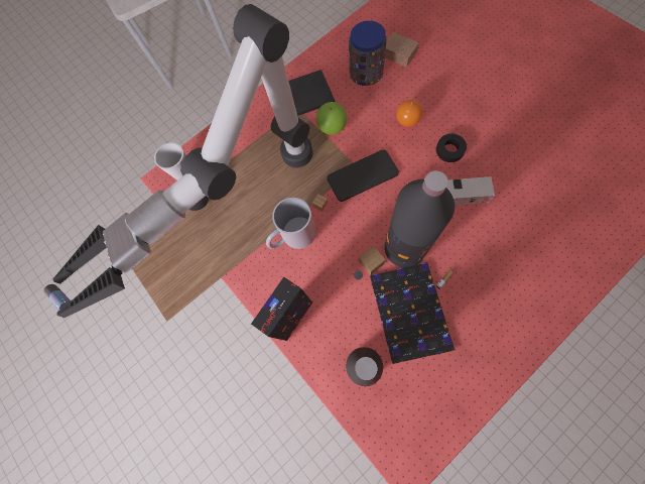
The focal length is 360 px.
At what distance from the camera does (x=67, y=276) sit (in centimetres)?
56.9

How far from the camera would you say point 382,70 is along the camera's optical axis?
2.880 feet

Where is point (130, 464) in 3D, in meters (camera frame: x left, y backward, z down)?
(0.782, -1.457, 0.905)

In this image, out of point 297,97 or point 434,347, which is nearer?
point 434,347

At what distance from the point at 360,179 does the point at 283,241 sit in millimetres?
226

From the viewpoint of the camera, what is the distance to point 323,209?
80.3 cm

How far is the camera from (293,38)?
6.746 feet

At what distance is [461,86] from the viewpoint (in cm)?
88.1

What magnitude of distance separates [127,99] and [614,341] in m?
2.645

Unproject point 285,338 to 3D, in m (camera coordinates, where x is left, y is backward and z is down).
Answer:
(0.072, -0.702, 0.189)

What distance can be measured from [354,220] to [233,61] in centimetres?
169.2

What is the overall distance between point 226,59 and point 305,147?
156.6 centimetres

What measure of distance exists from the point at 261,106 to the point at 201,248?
0.394m

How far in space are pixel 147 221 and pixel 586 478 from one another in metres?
1.707

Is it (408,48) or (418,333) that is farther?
(408,48)

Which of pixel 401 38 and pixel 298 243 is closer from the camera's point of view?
pixel 298 243

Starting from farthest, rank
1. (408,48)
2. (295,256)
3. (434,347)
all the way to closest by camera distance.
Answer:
(408,48)
(295,256)
(434,347)

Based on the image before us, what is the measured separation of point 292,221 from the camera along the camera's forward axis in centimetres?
80.6

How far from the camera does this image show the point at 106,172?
6.205 ft

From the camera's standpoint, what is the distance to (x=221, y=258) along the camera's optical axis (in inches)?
31.44

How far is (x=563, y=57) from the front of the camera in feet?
2.885

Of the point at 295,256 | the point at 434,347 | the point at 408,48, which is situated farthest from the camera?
the point at 408,48

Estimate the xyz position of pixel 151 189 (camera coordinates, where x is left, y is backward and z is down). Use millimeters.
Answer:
(415, -868, -128)
